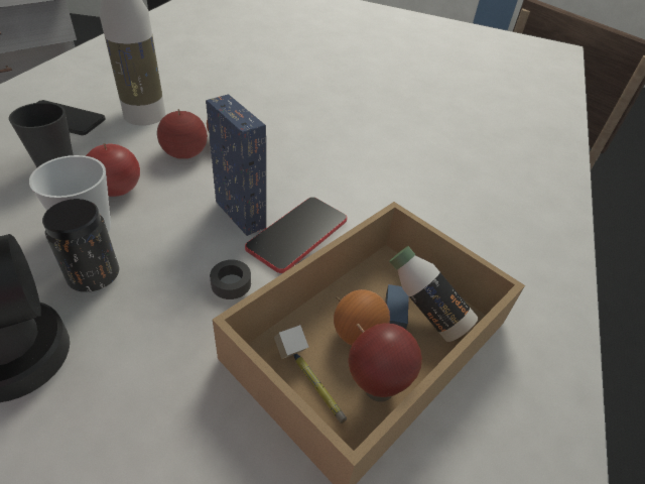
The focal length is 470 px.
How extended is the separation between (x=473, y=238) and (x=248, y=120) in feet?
1.240

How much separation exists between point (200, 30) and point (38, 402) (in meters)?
1.006

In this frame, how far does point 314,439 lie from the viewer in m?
0.434

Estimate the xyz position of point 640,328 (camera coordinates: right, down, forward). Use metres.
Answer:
(1.102, 0.299, 1.644)

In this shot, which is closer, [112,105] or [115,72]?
[115,72]

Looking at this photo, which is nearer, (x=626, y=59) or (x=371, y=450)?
(x=371, y=450)

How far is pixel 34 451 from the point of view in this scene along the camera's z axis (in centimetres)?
45.5

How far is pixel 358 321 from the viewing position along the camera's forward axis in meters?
0.522

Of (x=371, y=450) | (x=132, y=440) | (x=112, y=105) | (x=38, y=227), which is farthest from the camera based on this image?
(x=112, y=105)

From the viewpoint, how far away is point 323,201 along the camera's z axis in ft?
2.490

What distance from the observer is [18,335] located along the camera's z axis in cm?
47.4

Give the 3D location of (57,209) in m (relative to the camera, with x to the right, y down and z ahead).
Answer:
(-0.303, -0.038, 0.544)

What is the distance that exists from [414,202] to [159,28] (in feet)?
2.777

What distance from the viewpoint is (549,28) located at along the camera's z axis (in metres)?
1.406

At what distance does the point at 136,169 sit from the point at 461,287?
19.54 inches

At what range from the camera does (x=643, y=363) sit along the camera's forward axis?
1539 mm

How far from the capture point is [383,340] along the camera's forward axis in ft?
1.464
